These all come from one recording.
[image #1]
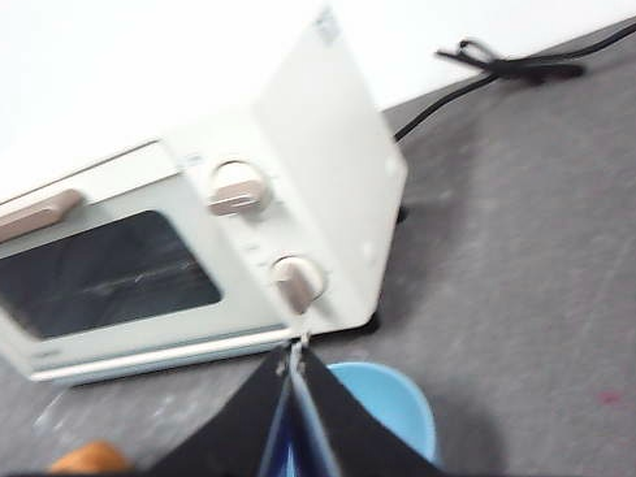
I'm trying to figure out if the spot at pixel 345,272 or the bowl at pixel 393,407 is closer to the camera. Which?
Looks like the bowl at pixel 393,407.
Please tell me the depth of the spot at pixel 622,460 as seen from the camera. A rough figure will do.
About 282 mm from the camera.
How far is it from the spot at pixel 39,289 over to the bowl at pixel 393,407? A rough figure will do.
I get 316 mm.
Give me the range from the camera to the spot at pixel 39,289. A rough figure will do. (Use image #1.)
About 475 mm.
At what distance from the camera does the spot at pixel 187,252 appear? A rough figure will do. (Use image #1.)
Roughly 405 mm.
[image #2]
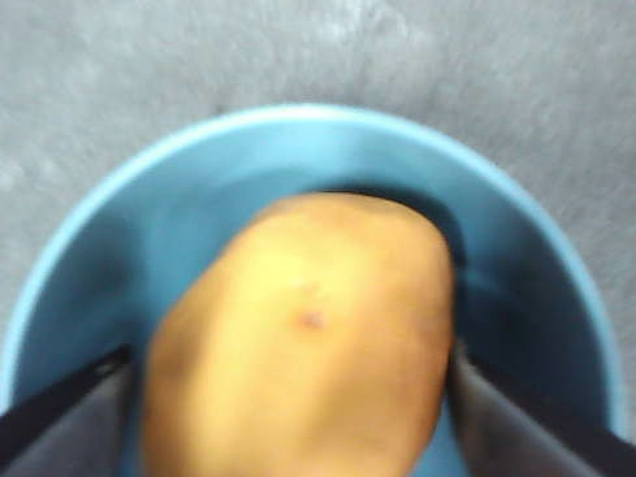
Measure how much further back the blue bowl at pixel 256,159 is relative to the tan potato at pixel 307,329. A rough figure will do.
Just about 33 mm.
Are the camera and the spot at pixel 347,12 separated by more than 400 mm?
no
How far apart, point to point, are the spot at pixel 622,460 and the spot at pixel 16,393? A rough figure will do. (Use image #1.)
Straight line: 575 mm.
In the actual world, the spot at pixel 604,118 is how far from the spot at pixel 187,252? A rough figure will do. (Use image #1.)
Roughly 381 mm.
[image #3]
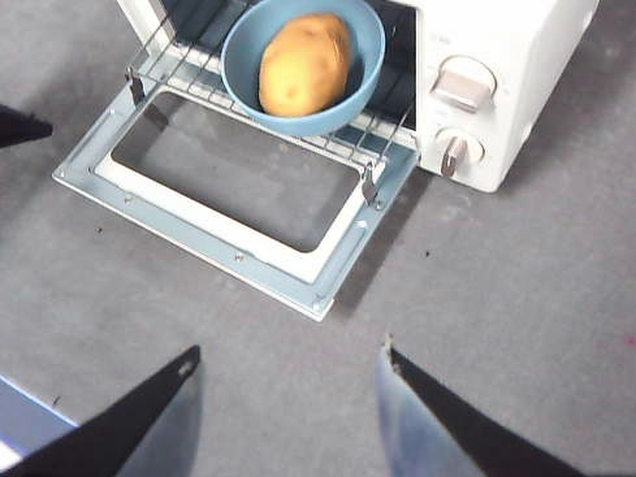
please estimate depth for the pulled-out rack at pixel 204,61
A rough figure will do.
It's about 549 mm away.
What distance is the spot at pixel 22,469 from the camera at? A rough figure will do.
Depth: 75 mm.
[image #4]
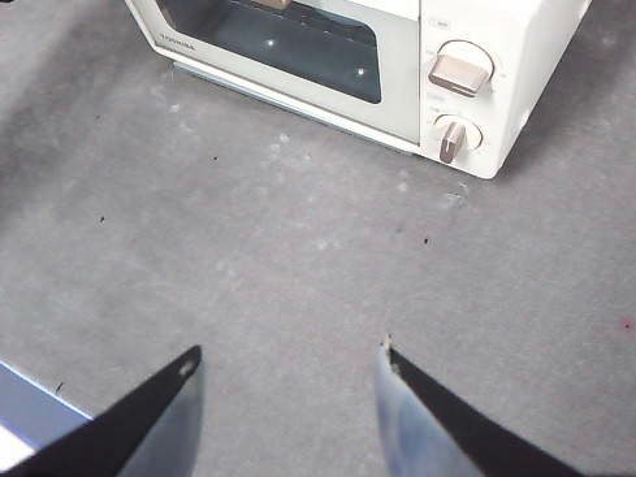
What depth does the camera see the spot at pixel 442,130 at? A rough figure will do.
Its depth is about 448 mm.
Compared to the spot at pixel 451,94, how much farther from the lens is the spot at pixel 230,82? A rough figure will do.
It's 162 mm farther away.
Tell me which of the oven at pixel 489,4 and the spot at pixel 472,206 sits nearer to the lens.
The oven at pixel 489,4, it seems.
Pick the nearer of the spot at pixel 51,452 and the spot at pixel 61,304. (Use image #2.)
The spot at pixel 51,452 is the nearer one.
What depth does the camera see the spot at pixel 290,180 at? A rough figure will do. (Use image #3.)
Estimated at 544 mm.
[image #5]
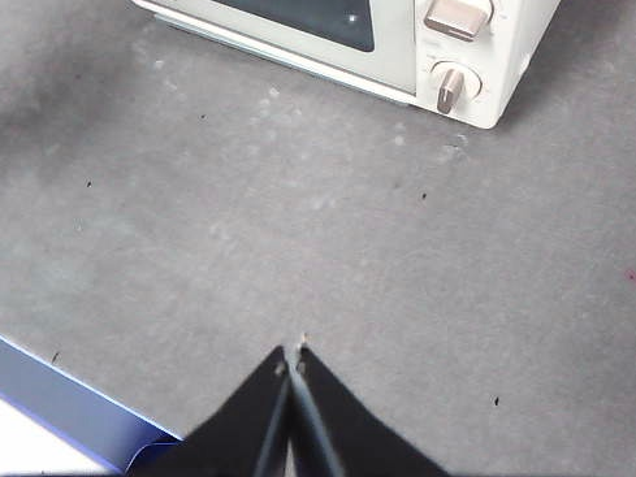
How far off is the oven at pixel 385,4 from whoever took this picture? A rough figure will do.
The oven at pixel 385,4 sits about 391 mm away.
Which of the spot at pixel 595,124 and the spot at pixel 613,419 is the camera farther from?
That's the spot at pixel 595,124.
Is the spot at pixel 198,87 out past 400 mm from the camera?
yes
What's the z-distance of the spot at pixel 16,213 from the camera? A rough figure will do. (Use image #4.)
Approximately 570 mm.
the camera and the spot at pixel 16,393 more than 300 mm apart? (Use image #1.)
yes
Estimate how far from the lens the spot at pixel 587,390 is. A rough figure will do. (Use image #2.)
I'd estimate 122 mm.
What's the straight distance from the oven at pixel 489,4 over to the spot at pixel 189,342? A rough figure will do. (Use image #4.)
Somewhere around 335 mm.
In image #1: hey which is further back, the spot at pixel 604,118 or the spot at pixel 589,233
The spot at pixel 604,118 is farther.
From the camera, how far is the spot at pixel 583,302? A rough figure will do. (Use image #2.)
Looks like 120 mm.
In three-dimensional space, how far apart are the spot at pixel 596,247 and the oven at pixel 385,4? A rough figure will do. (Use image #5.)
I'd say 233 mm.
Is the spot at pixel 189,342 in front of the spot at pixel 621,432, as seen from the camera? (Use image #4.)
no
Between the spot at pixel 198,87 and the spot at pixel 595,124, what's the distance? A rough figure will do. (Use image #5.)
I get 344 mm.
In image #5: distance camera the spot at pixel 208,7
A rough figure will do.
It's 507 mm away.
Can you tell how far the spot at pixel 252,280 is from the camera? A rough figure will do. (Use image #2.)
109 mm.
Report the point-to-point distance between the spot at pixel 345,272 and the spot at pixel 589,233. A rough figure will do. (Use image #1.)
They're about 177 mm apart.
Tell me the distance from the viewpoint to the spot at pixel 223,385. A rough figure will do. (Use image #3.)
Depth: 468 mm.
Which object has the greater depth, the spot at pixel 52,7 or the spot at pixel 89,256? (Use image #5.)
The spot at pixel 52,7, I'd say.
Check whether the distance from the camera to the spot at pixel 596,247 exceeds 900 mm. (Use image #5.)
no
